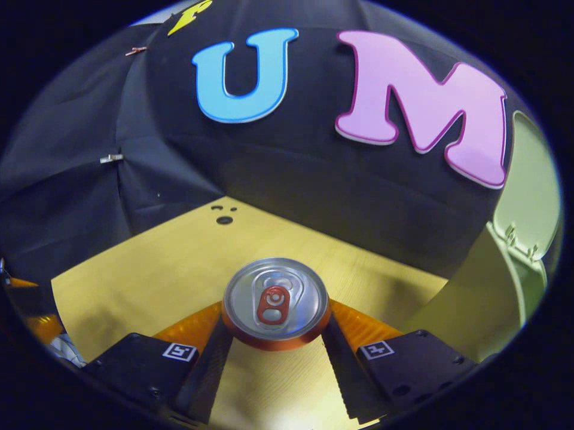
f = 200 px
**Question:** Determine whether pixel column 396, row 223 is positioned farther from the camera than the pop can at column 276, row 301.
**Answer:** yep

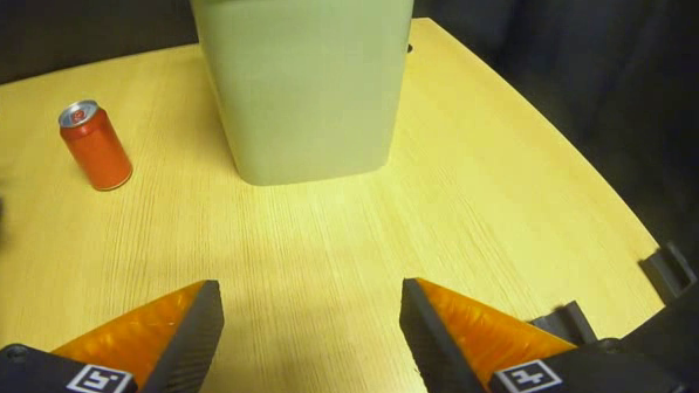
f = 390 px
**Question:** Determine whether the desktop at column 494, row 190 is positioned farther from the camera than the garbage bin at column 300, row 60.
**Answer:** yep

